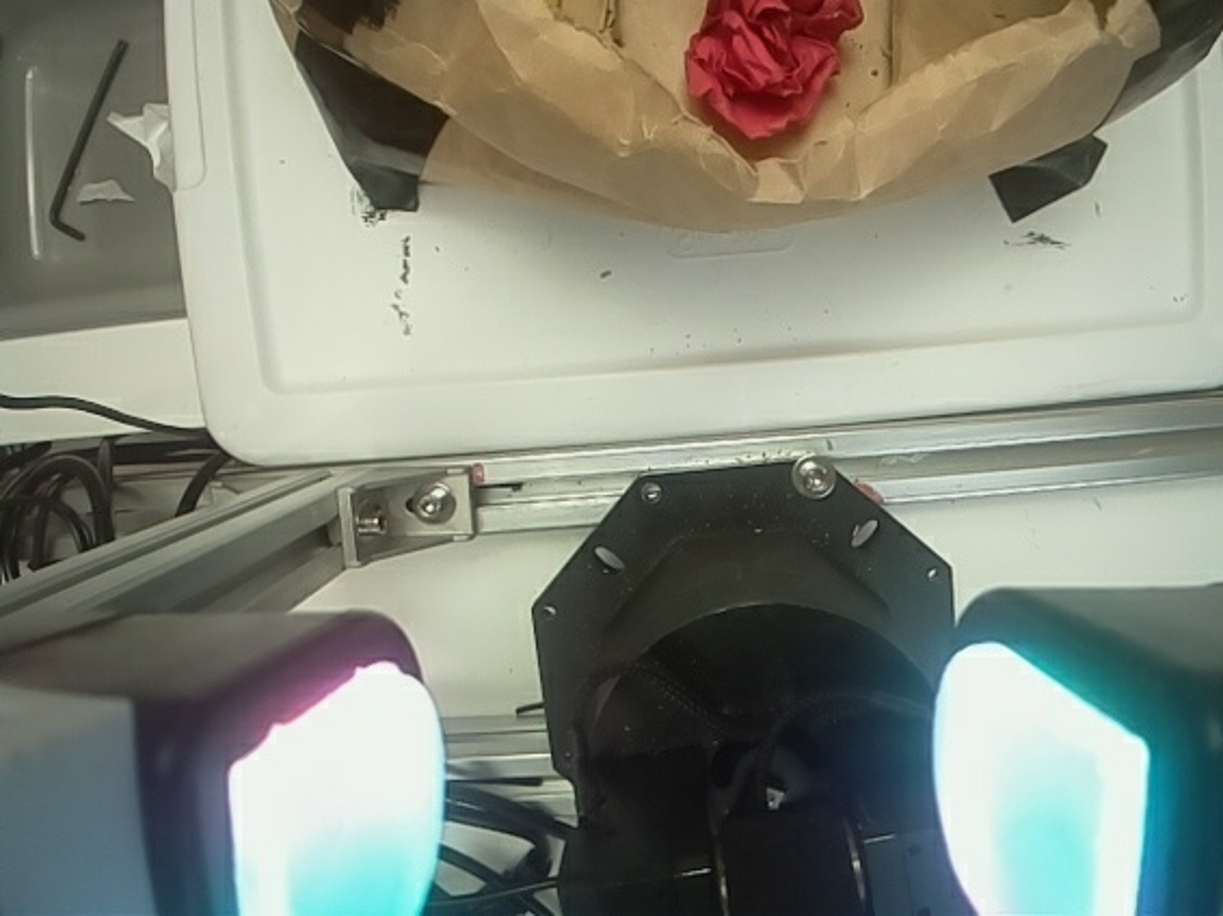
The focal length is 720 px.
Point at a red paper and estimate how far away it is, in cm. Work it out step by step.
Position in the image: (772, 37)
Endpoints: (708, 9), (838, 68)
Size in pixels = sqrt((838 - 708)**2 + (68 - 9)**2) = 143 px
Actual size ~ 5.0 cm
Distance from the camera = focal length * actual size / size in pixels = 720 * 5.0 / 143 = 25.2 cm
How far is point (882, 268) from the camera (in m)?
0.266
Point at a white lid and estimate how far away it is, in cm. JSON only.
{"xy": [714, 322], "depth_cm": 26.6}
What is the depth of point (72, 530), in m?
0.268
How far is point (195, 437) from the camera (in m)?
0.269
